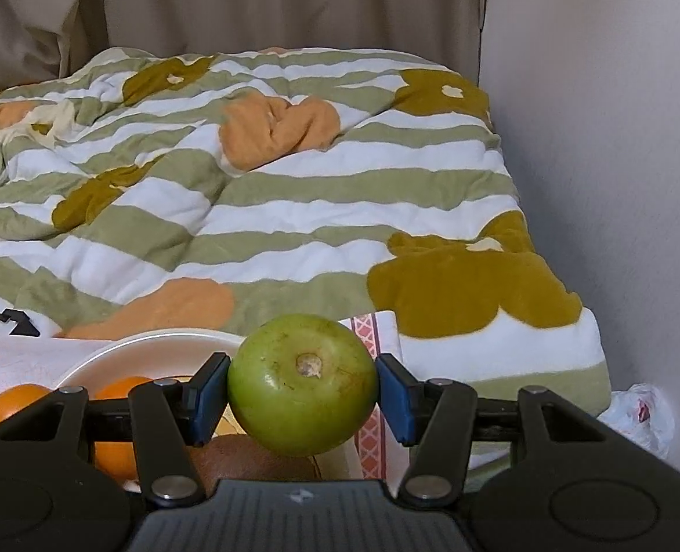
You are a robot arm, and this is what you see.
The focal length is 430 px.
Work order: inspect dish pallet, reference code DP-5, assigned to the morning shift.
### What is the distance between point (64, 416) and the green apple near (303, 392), measured point to point?
Straight line: 2.5in.

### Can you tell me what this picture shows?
A black gripper with blue pads holds a round green fruit above a white dish with orange and brown items, with a striped, flower-patterned bedspread behind it.

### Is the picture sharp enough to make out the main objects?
Yes, the main objects are reasonably clear and in focus.

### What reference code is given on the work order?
DP-5

### What distance is point (66, 358) from the camera at?
11.0in, roughly.

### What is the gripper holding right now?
A round green fruit

### How far into the scene is the green apple near (303, 392), counting from the camera?
The depth is 4.5in.

